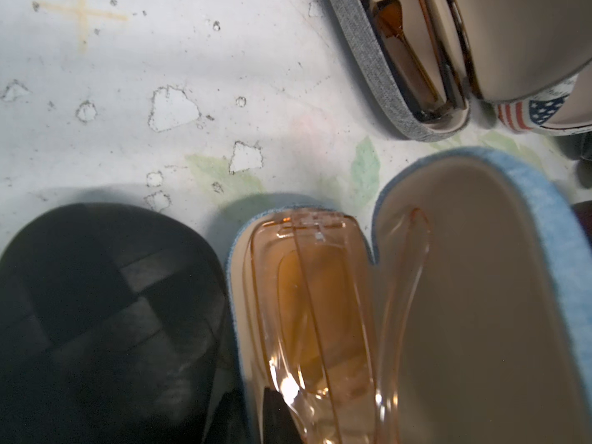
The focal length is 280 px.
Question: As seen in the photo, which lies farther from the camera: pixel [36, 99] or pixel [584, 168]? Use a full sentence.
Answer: Checking pixel [36, 99] against pixel [584, 168], the farther from the camera turns out to be pixel [584, 168].

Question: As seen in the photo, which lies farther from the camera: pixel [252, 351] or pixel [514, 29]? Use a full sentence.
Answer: Checking pixel [252, 351] against pixel [514, 29], the farther from the camera turns out to be pixel [514, 29].

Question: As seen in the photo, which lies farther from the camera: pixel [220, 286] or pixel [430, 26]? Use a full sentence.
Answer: Checking pixel [220, 286] against pixel [430, 26], the farther from the camera turns out to be pixel [430, 26].

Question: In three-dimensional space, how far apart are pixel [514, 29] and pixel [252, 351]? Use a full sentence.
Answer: A string stretched from pixel [514, 29] to pixel [252, 351] would measure 17.0 centimetres.

